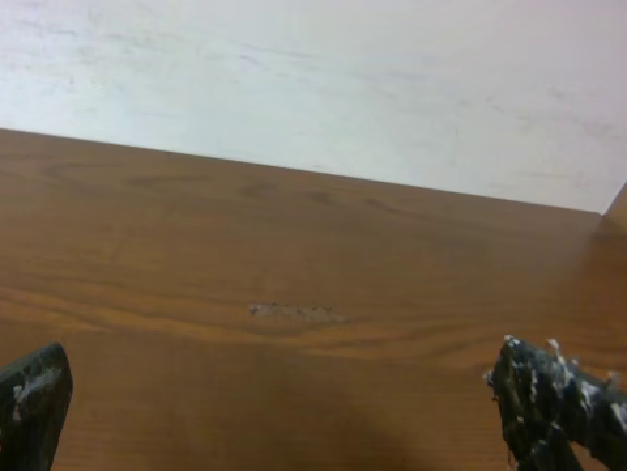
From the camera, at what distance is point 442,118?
22.24 inches

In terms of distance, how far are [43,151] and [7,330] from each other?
1.009 ft

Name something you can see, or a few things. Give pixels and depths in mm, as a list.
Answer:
- faint scuff [297, 312]: 360 mm

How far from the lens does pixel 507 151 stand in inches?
23.62

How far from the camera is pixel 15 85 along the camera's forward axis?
0.493m

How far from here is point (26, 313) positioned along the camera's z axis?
0.295m

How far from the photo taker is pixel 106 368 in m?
0.272

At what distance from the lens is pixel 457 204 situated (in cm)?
61.4

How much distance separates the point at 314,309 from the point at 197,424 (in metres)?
0.143

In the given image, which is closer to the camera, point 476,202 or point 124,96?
point 124,96

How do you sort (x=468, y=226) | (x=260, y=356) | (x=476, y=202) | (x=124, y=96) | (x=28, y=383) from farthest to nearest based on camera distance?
(x=476, y=202) → (x=468, y=226) → (x=124, y=96) → (x=260, y=356) → (x=28, y=383)

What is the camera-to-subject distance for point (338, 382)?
0.307m

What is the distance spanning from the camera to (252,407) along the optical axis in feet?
0.901

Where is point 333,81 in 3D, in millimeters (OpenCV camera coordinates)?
(24, -189, 526)

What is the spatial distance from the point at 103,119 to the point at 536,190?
606 mm

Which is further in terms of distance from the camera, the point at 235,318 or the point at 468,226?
the point at 468,226

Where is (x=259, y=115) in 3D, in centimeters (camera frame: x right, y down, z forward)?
(-7.0, -15.3, 53.9)

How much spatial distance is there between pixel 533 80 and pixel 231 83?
0.375 meters
